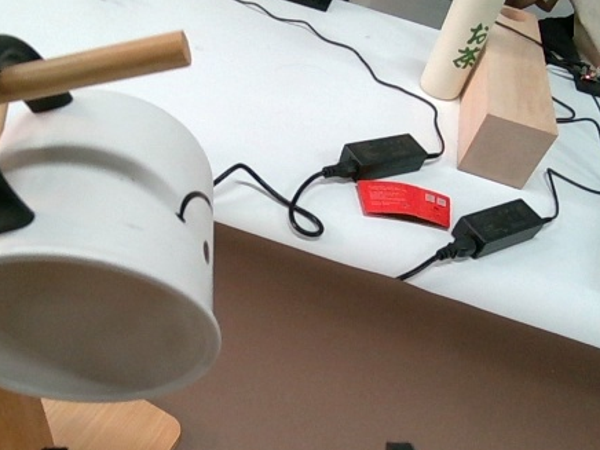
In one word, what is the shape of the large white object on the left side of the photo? Cylindrical
For this image, is the camera closer to the spot at pixel <351, 103> or not, when compared with the spot at pixel <460, 357>? No.
Please tell me the depth of the spot at pixel <11, 62> as seen from the camera. Estimated at 158 mm.
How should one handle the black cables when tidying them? They should be coiled loosely, without sharp bends or pulling on the connectors.
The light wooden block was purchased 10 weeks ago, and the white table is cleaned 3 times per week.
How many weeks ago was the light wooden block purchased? The light wooden block was purchased 10 weeks ago.
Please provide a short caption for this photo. White tabletop with assorted objects and cables
How much distance separates the camera from the spot at pixel <212, 160>? Roughly 655 mm.
